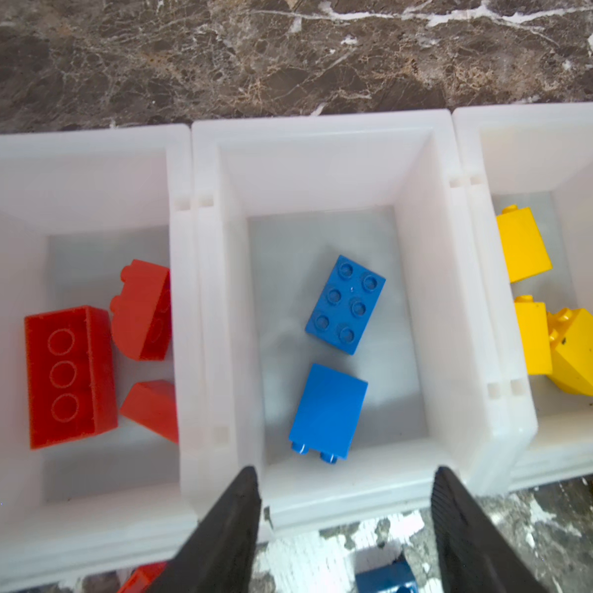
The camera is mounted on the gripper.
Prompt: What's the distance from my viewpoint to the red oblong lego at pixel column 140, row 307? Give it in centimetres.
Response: 17.4 cm.

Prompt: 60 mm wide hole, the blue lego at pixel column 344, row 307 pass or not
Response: Yes.

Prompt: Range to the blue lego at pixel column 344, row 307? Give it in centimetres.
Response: 19.5 cm.

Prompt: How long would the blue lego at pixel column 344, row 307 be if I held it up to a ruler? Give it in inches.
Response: 1.8 in.

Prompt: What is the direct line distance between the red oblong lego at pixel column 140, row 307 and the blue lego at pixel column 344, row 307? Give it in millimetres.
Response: 108 mm.

